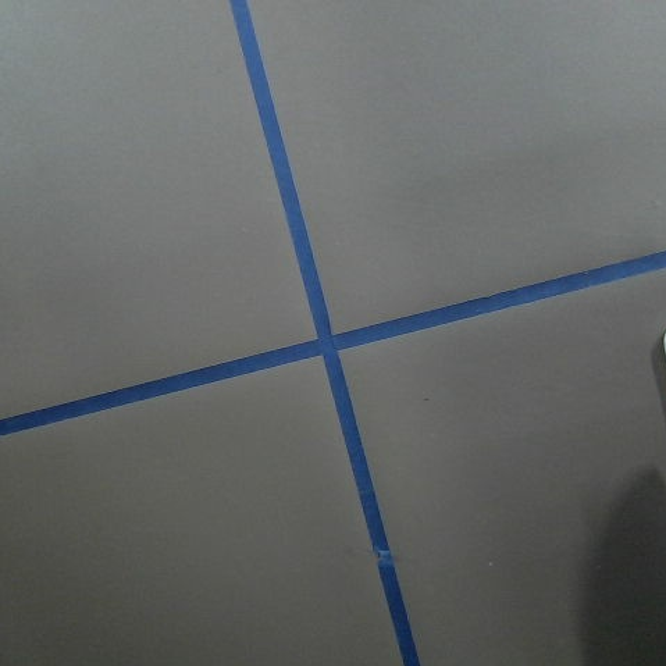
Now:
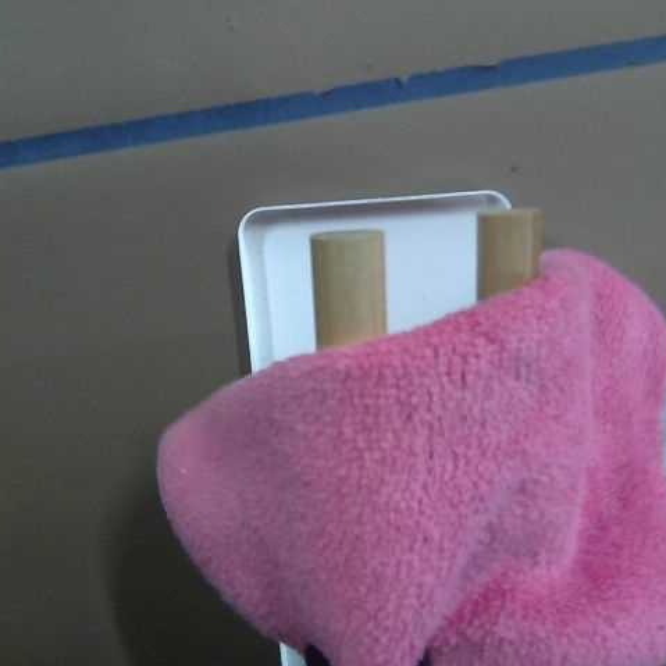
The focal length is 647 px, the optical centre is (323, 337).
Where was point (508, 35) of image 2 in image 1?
out of view
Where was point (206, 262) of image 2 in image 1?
[643, 358]
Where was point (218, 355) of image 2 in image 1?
[653, 423]
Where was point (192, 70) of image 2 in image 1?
[631, 233]
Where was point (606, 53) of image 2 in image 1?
out of view
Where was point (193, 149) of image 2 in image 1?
[632, 284]
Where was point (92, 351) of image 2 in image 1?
[563, 427]
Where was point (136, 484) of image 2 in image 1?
[595, 524]
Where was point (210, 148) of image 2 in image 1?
[644, 282]
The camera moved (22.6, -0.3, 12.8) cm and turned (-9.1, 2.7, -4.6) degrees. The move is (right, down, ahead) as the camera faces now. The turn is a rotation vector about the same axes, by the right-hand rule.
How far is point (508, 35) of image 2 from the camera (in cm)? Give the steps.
Same point in image 1: out of view, so can't triangulate
Depth ≈ 25.4 cm
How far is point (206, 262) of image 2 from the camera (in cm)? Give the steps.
Same point in image 1: (643, 358)
Lens distortion: small
With the camera's turn undone = (643, 358) rotated by (9.1, -2.7, 4.6) degrees = (609, 280)
Parallax in x = 609 - 206 = 403 px
Pixels from centre = 609 - 323 = 286 px
Depth = (focal length * move right - pixels from centre * move ahead) / parallax = (647 * 22.6 - 286 * 12.8) / 403 = (14622.2 - 3660.8) / 403 = 10961.4 / 403 = 27.2 cm
